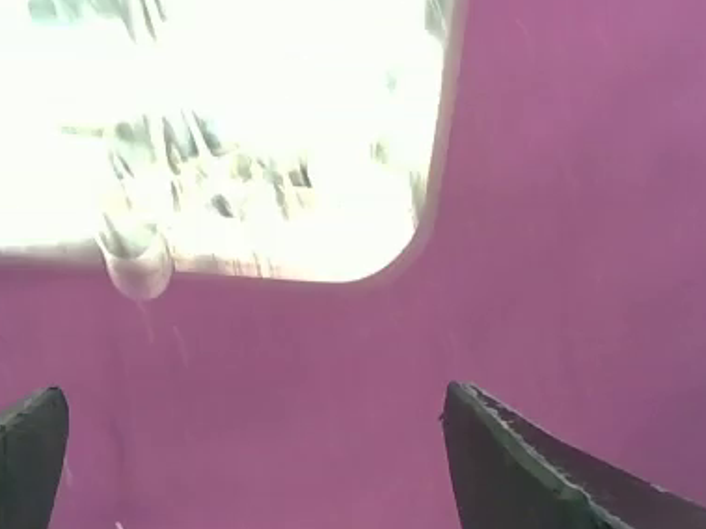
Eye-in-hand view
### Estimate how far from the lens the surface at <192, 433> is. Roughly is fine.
27cm.

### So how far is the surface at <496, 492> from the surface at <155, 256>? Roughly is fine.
17cm.

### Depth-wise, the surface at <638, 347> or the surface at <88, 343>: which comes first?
The surface at <88, 343>.

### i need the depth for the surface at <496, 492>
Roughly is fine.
11cm.

